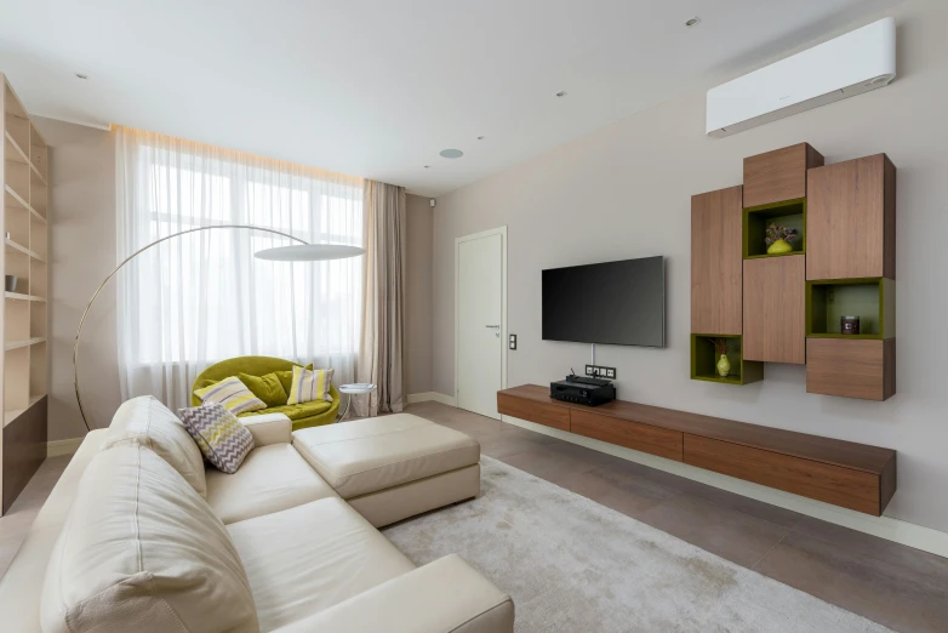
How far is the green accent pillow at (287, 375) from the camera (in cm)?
432.4
